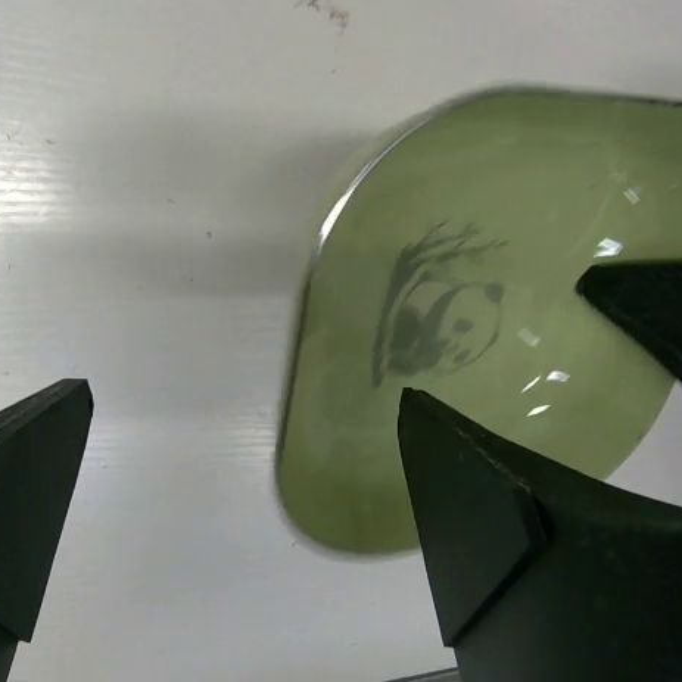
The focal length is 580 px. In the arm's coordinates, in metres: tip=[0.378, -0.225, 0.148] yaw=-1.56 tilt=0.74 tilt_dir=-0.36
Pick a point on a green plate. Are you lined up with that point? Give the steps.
Green plate: at (464, 226)
Where the gripper would land if lowered straight down: (163, 314)
Gap right in the picture ≈ 0.079 m
Gap up in the picture ≈ 0.043 m
Picture right, in the arm's axes = (cos(yaw), sin(yaw)) = (cos(-1.56), sin(-1.56)) = (0.011, -1.000)
Picture up, in the arm's axes = (-sin(yaw), cos(yaw)) = (1.000, 0.011)
Move = gap right × picture right + gap up × picture up = 0.079 × (0.011, -1.000) + 0.043 × (1.000, 0.011) = (0.044, -0.079) m
New position = tip + move = (0.378, -0.225) + (0.044, -0.079) = (0.422, -0.304) m
Distance to move = √(0.044² + (-0.079)²) = 0.090 m
Lined up (within 0.02 m)? 0.090 ≥ 0.02, so no
